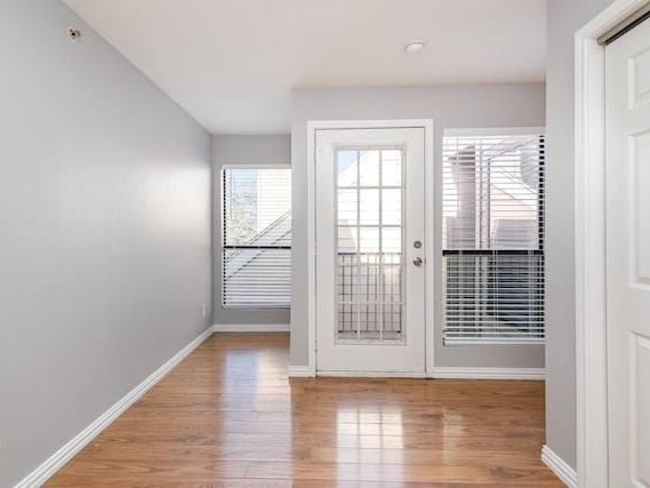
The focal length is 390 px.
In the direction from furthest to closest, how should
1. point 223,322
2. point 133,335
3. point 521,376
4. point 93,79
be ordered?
point 223,322
point 521,376
point 133,335
point 93,79

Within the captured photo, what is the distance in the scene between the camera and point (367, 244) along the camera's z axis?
3219mm

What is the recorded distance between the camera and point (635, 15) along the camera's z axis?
4.85 feet

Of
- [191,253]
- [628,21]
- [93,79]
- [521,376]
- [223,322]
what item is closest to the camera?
[628,21]

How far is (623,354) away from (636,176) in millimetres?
699

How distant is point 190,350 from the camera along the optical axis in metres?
3.85

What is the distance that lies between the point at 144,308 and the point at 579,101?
2891mm

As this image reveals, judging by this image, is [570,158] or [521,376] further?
[521,376]

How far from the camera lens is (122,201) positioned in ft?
8.35

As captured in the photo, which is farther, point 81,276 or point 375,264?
point 375,264

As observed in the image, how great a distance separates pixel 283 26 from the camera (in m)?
2.25

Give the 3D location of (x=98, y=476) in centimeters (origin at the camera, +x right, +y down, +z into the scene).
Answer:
(-108, 111, 185)

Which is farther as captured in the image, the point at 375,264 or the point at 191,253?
the point at 191,253

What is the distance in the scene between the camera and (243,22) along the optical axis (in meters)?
2.19

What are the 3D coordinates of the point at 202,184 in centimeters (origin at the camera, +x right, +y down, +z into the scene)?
(-134, -65, 427)

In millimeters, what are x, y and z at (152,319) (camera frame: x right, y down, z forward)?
(-1339, 584, 3012)

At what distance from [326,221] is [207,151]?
2024 millimetres

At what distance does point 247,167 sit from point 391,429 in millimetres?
3369

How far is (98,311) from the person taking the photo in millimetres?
2270

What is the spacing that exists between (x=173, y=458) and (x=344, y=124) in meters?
2.54

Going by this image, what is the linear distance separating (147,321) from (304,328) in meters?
1.21

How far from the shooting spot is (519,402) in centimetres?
272

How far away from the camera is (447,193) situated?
3.22 meters
